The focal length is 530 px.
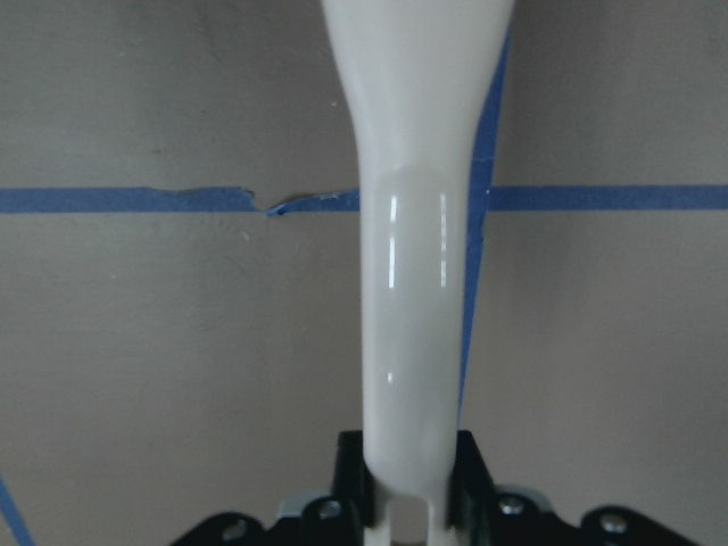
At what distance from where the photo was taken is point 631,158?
0.189m

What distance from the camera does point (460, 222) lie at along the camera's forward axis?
0.133m

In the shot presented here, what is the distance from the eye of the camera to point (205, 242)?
20.6 centimetres

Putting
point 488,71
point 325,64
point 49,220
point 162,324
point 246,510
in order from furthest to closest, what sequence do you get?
point 246,510 > point 162,324 > point 49,220 > point 325,64 > point 488,71

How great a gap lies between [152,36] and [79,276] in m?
0.102

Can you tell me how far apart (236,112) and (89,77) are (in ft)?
0.160

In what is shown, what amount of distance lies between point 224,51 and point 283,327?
0.111 m

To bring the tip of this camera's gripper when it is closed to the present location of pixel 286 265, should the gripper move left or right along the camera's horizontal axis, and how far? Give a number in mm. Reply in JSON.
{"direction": "left", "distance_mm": 45}

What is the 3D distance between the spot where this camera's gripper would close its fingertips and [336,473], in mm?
35

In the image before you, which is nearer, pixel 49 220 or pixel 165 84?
pixel 165 84

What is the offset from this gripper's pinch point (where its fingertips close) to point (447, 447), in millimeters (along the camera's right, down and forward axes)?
(10, -13, -20)

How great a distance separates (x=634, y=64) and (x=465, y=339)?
0.122 metres

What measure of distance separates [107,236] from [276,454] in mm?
136

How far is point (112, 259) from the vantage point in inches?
8.24

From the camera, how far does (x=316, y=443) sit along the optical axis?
263 millimetres

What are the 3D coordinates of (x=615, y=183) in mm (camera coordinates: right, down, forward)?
(90, -32, 193)

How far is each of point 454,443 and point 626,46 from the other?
13.6 cm

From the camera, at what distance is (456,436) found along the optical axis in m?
0.145

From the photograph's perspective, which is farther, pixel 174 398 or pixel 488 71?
pixel 174 398

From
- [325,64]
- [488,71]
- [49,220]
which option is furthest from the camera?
[49,220]

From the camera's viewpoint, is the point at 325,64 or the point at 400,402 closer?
the point at 400,402

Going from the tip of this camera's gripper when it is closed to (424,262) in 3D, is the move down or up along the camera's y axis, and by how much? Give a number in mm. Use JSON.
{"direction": "up", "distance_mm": 62}

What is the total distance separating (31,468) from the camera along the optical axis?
0.892 feet

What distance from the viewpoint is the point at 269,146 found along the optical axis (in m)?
0.186

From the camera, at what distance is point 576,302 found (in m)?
0.220

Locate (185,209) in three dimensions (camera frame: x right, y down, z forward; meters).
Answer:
(-0.070, -0.023, 0.199)

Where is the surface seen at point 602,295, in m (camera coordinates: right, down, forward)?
(0.096, 0.011, 0.219)
